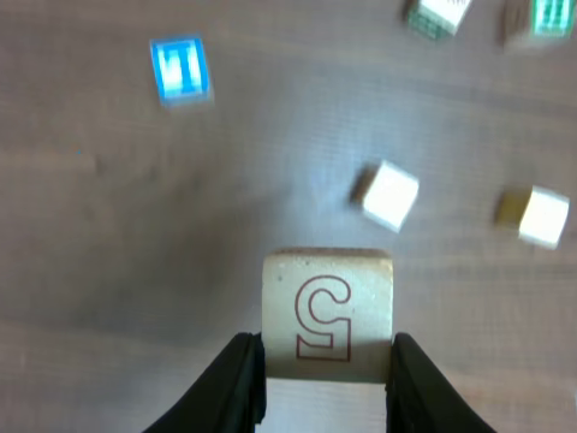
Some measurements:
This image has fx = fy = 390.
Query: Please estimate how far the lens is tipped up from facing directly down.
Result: 5 degrees
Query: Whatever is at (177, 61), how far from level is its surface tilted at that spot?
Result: 5 degrees
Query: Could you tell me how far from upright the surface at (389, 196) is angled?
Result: 88 degrees
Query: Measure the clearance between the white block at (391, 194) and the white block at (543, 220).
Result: 8.0 centimetres
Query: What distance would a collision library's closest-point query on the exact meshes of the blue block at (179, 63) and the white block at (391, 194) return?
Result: 11.6 centimetres
